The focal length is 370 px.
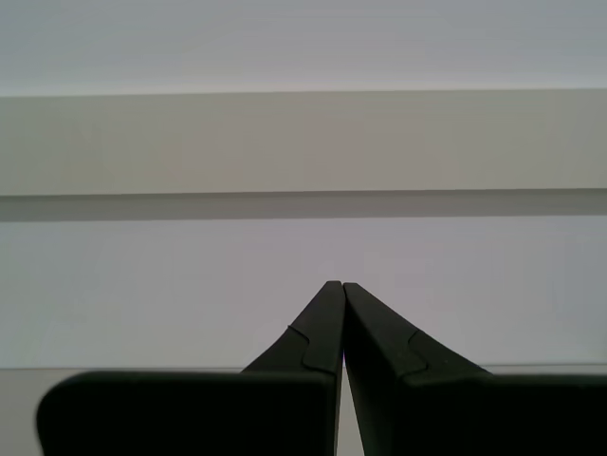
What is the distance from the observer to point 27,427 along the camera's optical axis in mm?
470

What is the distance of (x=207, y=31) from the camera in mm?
410

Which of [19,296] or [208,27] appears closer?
[208,27]

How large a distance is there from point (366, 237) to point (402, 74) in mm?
219

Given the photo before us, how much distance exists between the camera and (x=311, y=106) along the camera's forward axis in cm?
42.9

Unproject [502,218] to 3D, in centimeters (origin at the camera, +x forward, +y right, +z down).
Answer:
(51.9, 27.4, -1.7)

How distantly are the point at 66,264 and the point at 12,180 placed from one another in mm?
137

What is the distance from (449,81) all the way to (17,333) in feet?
2.37

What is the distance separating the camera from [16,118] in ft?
1.43

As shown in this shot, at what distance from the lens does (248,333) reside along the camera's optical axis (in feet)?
1.89

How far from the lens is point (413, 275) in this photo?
0.55m

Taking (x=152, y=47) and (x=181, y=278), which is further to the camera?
(x=181, y=278)

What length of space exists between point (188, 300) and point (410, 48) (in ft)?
1.50

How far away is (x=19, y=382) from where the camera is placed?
1.795 feet

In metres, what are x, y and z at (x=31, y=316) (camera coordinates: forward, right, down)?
(0.562, -0.430, 0.134)

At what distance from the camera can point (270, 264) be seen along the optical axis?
0.54 meters

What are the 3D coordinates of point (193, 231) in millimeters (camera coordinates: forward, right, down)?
(526, -167, 2)

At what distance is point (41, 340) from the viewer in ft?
1.88

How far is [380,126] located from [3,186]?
1.591 feet

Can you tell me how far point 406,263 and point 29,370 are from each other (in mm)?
611

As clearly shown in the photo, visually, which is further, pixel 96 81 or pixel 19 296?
pixel 19 296
